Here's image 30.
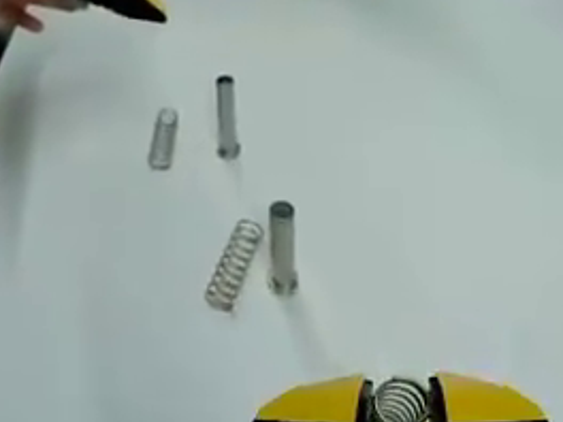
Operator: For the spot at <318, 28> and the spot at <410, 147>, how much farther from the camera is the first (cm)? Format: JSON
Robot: {"result_cm": 13.3}
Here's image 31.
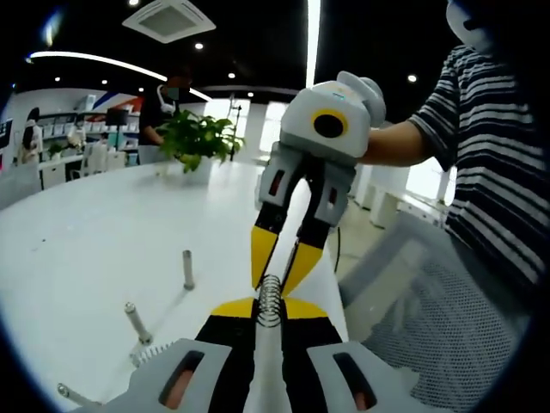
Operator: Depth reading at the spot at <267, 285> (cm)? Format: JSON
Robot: {"result_cm": 12.6}
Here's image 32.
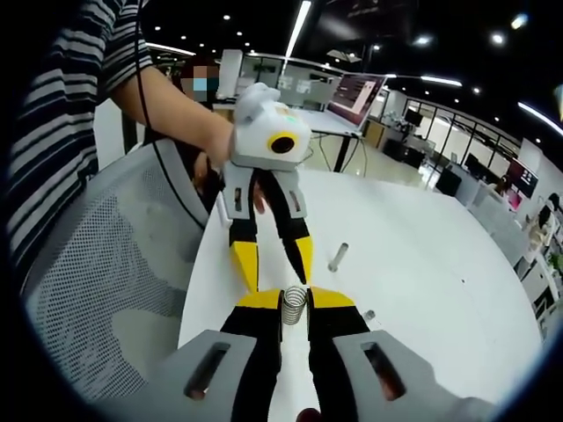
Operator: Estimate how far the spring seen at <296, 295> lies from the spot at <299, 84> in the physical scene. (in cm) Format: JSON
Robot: {"result_cm": 610.4}
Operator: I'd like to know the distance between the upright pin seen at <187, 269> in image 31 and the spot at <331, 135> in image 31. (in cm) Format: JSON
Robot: {"result_cm": 21.5}
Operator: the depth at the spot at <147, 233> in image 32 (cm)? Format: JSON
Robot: {"result_cm": 20.1}
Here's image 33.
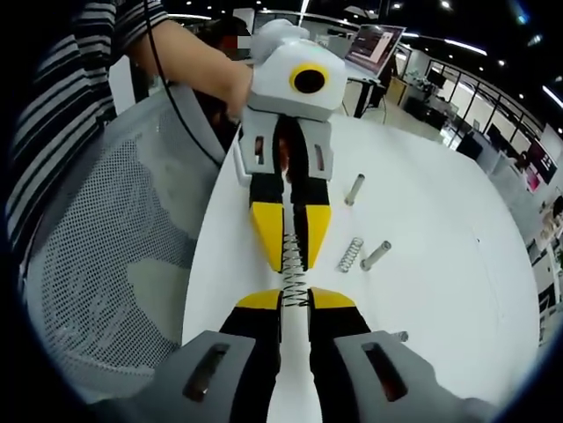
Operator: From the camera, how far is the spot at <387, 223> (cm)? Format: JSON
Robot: {"result_cm": 27.6}
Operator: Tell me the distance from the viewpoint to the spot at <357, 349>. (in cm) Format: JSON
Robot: {"result_cm": 4.6}
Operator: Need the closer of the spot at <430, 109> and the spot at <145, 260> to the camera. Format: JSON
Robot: {"result": "spot at <145, 260>"}
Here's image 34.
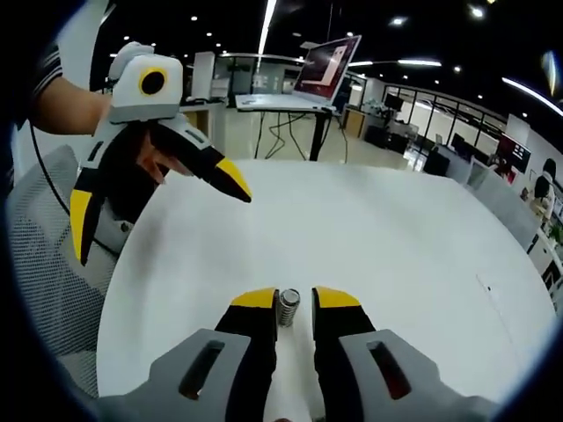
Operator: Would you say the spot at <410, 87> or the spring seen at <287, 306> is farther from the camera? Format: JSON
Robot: {"result": "spot at <410, 87>"}
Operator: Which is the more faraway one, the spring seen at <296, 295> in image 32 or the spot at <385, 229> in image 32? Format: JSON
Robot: {"result": "spot at <385, 229> in image 32"}
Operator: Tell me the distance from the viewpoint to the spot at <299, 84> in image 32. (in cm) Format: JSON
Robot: {"result_cm": 480.5}
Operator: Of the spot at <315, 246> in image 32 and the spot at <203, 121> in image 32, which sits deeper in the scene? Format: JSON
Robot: {"result": "spot at <315, 246> in image 32"}
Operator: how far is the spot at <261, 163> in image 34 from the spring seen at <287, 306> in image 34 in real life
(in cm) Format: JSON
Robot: {"result_cm": 39.1}
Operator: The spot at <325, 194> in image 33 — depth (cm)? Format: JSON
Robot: {"result_cm": 14.4}
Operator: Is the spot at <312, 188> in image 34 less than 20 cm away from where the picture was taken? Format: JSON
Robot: {"result": false}
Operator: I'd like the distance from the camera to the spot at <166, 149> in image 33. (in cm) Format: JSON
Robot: {"result_cm": 22.1}
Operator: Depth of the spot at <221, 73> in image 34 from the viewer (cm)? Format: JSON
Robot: {"result_cm": 438.7}
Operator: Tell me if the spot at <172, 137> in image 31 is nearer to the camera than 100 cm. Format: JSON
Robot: {"result": true}
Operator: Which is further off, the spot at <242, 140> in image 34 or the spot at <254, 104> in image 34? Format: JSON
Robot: {"result": "spot at <242, 140> in image 34"}
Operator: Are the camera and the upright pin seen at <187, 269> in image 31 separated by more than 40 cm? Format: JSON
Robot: {"result": false}
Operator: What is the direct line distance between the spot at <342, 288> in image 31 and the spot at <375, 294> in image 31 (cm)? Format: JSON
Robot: {"result_cm": 6.6}
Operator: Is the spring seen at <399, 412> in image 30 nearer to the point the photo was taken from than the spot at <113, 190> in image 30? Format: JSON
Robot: {"result": true}
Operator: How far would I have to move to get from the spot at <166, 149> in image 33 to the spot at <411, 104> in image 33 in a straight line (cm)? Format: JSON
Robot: {"result_cm": 521.7}
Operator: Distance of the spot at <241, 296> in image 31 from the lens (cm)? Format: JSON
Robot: {"result_cm": 22.5}
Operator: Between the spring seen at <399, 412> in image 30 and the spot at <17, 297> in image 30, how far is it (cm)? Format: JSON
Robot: {"result_cm": 22.1}
